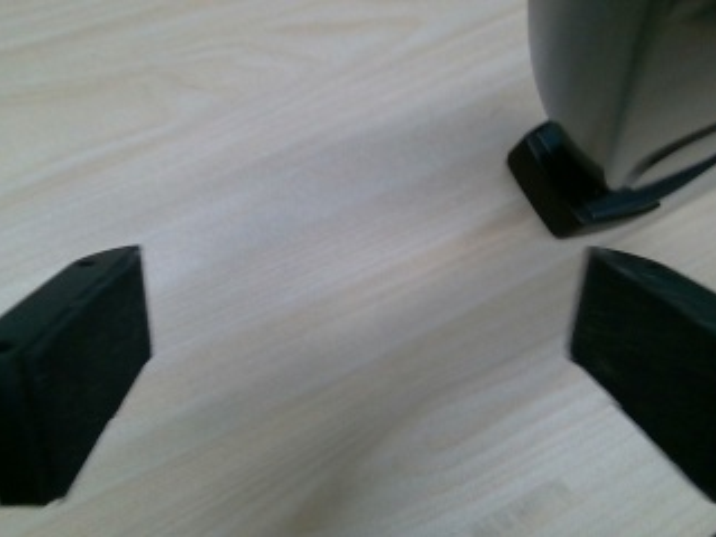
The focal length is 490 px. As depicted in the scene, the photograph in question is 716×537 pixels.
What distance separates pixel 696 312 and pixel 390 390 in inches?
4.55

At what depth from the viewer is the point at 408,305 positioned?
0.613 ft

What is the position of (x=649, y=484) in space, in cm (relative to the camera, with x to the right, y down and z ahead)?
(10.4, 7.7, 17.9)

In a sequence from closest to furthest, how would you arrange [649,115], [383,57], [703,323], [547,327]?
[703,323] → [649,115] → [547,327] → [383,57]

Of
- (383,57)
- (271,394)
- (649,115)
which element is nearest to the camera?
(649,115)

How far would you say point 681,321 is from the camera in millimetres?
73

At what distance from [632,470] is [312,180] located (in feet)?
0.529

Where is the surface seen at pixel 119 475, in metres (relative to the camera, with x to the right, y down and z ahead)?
(-0.078, 0.068, 0.153)

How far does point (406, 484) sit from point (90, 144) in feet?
0.578

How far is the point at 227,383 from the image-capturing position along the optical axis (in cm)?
16.8

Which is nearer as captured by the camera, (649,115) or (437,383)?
(649,115)

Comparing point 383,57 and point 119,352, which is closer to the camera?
point 119,352

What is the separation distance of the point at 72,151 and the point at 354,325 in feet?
0.431

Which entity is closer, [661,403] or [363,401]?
[661,403]

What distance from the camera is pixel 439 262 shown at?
0.637ft

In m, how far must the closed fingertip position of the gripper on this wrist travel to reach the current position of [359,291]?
0.074

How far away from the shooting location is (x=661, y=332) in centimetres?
7.7

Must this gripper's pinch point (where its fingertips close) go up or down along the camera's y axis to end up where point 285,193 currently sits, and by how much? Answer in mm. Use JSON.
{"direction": "up", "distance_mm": 32}

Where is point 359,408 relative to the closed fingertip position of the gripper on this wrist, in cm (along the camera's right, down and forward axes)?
(-0.3, 4.7, 6.0)

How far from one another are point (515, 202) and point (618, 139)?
0.287 ft

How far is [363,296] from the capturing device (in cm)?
18.5

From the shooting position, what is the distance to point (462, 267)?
195 mm

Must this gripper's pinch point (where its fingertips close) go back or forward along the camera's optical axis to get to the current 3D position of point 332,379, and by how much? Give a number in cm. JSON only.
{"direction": "forward", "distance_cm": 6.2}

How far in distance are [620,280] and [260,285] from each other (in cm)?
12.5

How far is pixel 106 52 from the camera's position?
203 mm

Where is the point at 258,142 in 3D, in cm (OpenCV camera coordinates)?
(-4.2, -5.2, 20.0)

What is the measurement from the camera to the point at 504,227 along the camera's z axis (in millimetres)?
204
